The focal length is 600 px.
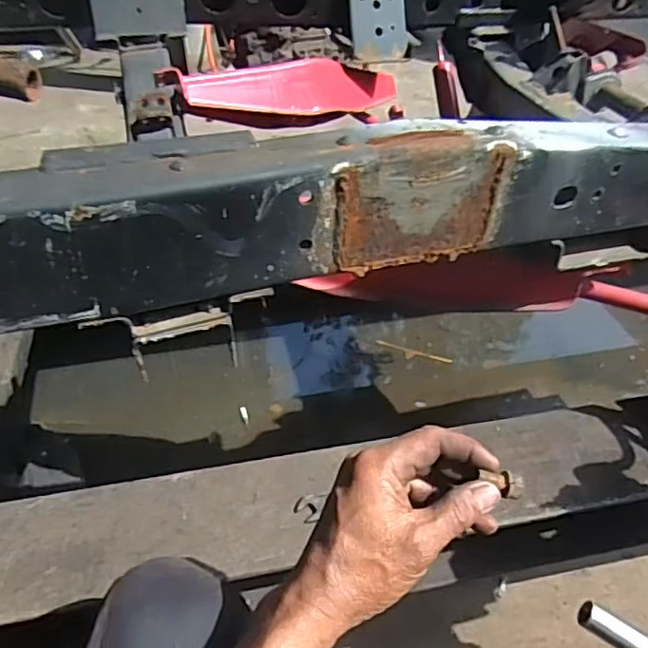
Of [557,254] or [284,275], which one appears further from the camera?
[557,254]

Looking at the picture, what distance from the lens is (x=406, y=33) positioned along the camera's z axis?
41.75 inches

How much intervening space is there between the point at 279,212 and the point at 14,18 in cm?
81.7

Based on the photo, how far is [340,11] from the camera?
40.48 inches

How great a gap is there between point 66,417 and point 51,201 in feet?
2.99

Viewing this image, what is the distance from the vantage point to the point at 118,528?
2.014ft

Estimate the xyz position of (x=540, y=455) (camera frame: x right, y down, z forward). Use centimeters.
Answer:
(24.6, 15.0, 67.9)

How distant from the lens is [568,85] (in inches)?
38.81

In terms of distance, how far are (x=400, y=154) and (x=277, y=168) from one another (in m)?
0.09

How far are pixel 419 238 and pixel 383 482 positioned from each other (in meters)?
0.22

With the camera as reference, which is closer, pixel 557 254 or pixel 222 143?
pixel 222 143

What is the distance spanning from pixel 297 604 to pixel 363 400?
0.91 m

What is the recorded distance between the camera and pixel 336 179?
0.43 metres

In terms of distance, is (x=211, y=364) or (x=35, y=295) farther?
(x=211, y=364)

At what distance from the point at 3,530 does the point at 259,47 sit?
1.84m

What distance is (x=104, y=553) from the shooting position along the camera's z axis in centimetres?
59.5

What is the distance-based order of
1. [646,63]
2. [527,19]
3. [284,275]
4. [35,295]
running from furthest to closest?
[646,63], [527,19], [284,275], [35,295]

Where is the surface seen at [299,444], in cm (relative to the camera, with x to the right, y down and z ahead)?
(-4.7, 23.3, 115.9)

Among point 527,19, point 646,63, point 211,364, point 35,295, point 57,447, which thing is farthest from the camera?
point 646,63

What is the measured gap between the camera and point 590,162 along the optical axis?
50.6 centimetres

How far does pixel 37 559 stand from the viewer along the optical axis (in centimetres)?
59.0

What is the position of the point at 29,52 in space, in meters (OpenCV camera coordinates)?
(-1.098, -1.013, 2.230)

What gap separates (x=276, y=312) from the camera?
1405mm
